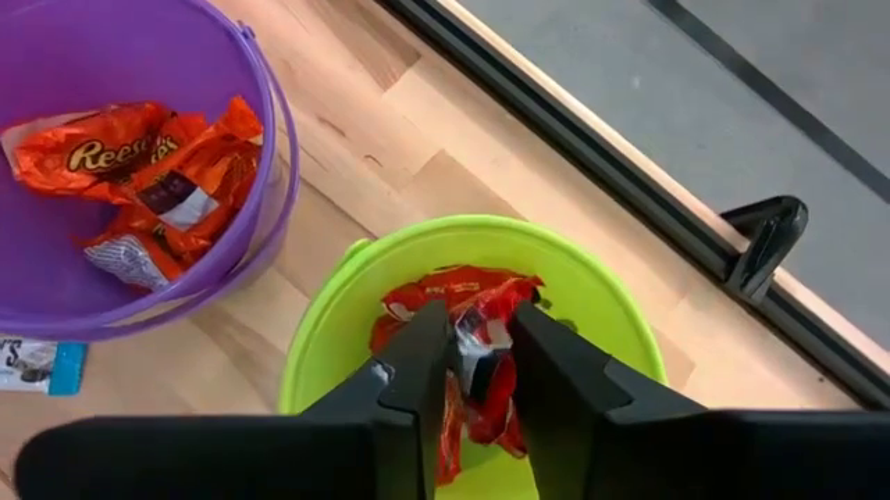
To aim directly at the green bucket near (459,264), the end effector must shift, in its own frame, down.
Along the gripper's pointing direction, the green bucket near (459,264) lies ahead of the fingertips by 93 millimeters.
